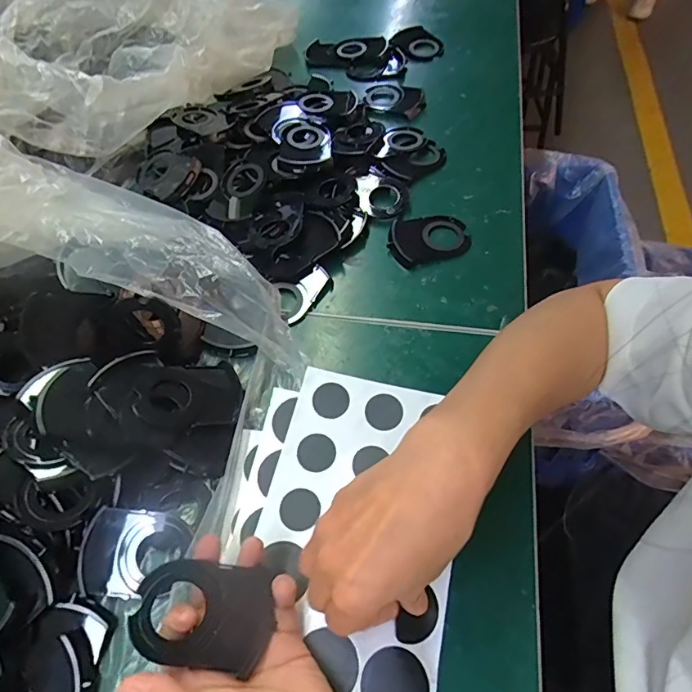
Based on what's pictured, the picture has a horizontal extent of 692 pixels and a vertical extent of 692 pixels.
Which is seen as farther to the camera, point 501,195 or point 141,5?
point 141,5

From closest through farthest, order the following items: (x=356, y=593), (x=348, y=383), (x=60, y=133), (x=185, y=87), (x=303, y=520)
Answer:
(x=356, y=593)
(x=303, y=520)
(x=348, y=383)
(x=60, y=133)
(x=185, y=87)

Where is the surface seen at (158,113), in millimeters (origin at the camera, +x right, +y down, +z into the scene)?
(-211, -262, 541)

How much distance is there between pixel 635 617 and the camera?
361mm

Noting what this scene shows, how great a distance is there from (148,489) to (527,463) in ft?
0.908

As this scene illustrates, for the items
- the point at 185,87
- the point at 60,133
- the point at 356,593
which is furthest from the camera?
the point at 185,87

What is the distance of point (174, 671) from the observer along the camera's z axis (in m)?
0.263

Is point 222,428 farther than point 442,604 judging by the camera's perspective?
Yes

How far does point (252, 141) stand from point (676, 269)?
1.064m

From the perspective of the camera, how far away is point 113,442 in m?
0.349

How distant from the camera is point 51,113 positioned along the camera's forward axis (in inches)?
19.39

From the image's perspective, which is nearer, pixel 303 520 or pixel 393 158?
pixel 303 520

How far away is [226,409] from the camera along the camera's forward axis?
0.381 metres

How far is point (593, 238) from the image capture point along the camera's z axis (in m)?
0.935

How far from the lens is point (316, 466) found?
1.194ft

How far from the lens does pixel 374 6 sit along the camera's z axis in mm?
750

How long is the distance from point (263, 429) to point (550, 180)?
2.668 feet

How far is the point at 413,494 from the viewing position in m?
0.243

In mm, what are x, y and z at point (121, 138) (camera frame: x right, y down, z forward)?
(-245, -226, 525)

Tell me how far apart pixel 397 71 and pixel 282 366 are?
47.6cm

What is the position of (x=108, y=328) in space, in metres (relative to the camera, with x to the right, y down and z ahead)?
(-0.193, -0.014, 0.391)

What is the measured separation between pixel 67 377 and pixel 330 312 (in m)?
0.219

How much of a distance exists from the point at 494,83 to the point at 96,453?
1.896 ft
